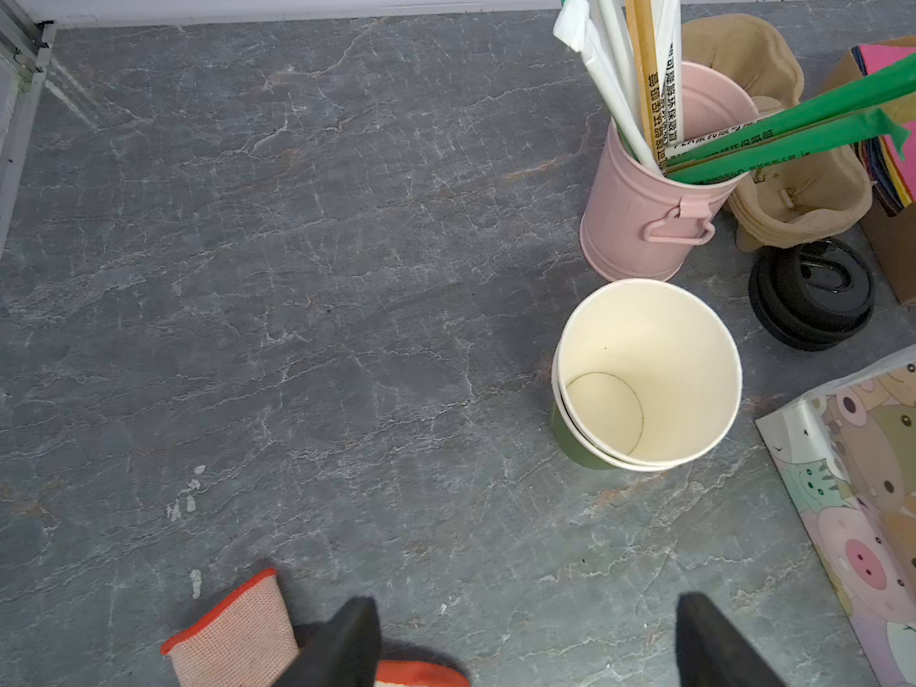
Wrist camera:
Report the horizontal and vertical correction that brings the gripper in line with the pink bucket at x=648, y=214. Reply in plain English.
I'd say 8.5 cm to the right and 4.6 cm up.

Estimate the distance between the fingertips and the paper cup at x=648, y=367. Reply in plain English.
roughly 21.4 cm

What's the forward offset of the pink bucket at x=648, y=214 from the fingertips along the tool axis? Reply in plain English.
About 23.5 cm, forward only.

